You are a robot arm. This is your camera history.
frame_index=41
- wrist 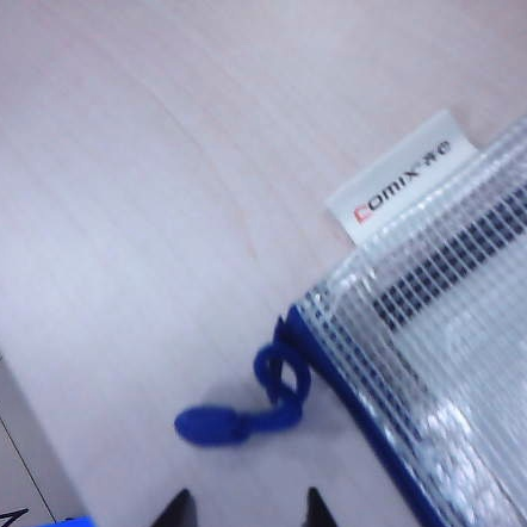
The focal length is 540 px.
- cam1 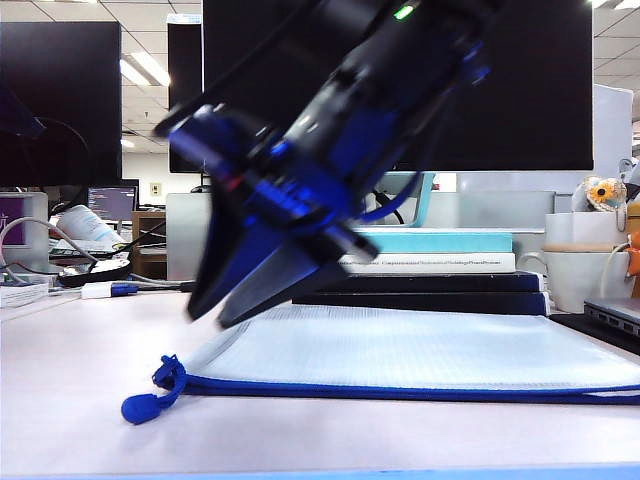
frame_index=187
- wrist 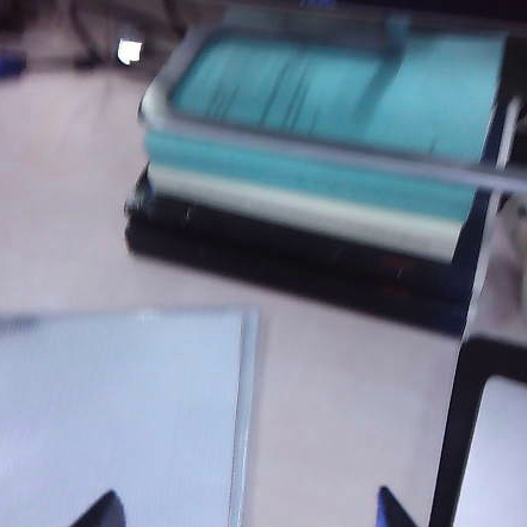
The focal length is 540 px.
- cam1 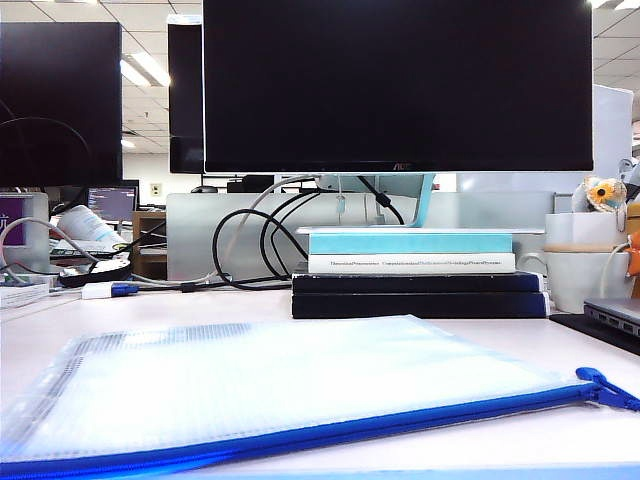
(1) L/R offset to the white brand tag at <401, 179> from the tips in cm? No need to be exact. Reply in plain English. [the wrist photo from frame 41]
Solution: Measured sideways from the fingers, the position of the white brand tag at <401, 179> is 4 centimetres right.
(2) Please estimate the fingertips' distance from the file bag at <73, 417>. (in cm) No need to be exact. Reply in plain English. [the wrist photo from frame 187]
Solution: The file bag at <73, 417> sits 35 centimetres from the gripper's fingertips.
